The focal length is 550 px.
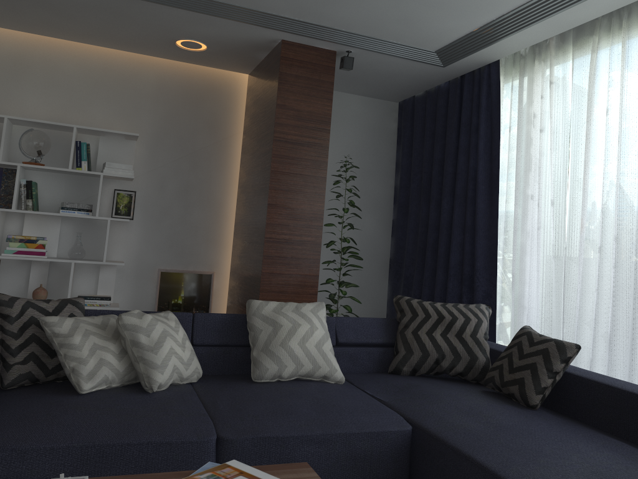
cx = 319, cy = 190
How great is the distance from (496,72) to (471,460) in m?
3.16

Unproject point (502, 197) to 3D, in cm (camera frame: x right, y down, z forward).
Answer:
(141, 5, 423)

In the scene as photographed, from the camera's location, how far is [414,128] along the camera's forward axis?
17.6 ft

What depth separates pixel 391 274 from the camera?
5.50 metres

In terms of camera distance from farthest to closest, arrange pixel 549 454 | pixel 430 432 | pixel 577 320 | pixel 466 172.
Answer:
pixel 466 172 > pixel 577 320 > pixel 430 432 > pixel 549 454

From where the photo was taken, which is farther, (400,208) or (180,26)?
(400,208)

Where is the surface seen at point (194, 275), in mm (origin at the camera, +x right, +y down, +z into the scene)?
(-1126, 769, 4985)

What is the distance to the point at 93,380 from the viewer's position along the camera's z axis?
2.30 meters

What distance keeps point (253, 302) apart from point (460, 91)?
2795 mm

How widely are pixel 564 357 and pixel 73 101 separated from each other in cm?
419

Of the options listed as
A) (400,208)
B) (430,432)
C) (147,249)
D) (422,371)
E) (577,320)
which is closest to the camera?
(430,432)

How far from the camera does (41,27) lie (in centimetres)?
435

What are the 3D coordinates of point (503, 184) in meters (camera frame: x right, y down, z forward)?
(1.42, -0.04, 4.24)

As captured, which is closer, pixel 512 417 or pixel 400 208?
pixel 512 417

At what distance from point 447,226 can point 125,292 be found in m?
2.83

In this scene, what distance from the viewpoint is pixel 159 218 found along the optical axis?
4913 mm

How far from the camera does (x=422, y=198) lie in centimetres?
510

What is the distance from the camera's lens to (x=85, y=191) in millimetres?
4705

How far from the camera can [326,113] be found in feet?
14.1

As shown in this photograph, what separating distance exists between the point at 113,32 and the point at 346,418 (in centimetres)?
347

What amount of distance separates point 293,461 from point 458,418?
0.75 meters

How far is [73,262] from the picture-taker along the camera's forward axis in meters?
4.35

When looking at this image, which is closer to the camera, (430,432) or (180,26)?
(430,432)
